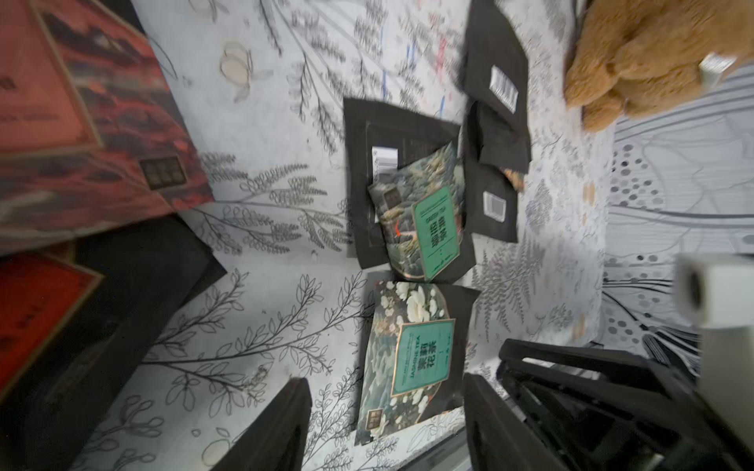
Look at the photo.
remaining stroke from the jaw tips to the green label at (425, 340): 0.054 m
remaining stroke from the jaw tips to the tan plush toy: 0.262 m
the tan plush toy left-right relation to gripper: right
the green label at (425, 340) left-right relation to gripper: right
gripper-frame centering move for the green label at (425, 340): right: 0.027 m and down: 0.037 m
